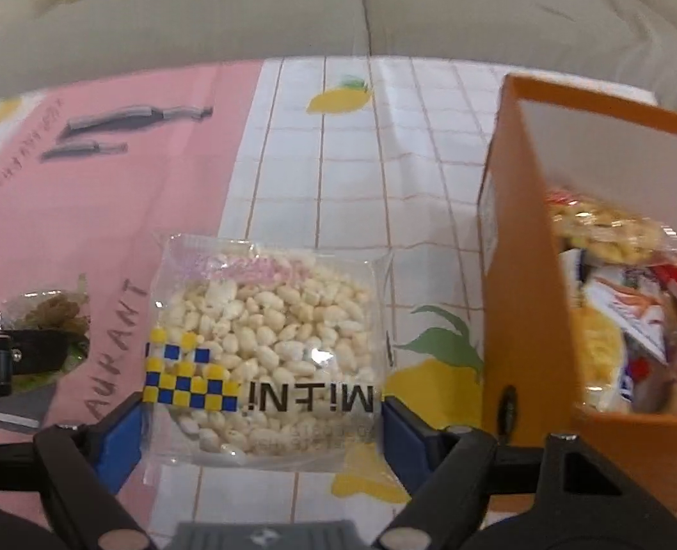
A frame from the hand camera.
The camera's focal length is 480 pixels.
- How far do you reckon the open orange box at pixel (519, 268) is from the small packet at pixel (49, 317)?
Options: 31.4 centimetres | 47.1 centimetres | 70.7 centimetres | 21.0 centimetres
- 21.0 centimetres
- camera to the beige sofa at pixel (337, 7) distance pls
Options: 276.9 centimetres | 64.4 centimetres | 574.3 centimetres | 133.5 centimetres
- 64.4 centimetres
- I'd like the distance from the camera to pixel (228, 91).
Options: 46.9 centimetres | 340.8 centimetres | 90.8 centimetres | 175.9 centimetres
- 46.9 centimetres
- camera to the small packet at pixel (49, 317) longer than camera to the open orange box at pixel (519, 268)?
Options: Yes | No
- No
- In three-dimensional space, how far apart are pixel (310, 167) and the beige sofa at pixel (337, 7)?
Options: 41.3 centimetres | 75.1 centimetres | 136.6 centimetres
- 41.3 centimetres
